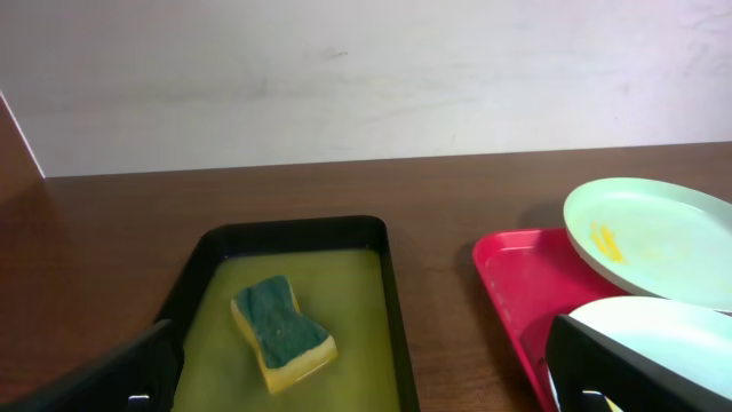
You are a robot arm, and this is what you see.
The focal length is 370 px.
### If the camera turned away from the red tray located at (540, 280) by mistake, from which edge of the view would the red tray located at (540, 280) leave, left or right?
(A) right
(B) left
A

### Is nudging the sponge to the right in the camera frame the way to close the gap between it and the gripper?
(A) yes
(B) no
A

### With sorted(objs, key=lambda o: -o.x), would the red tray located at (540, 280) appear after or before a detection at the image's centre column?
(A) before
(B) after
A

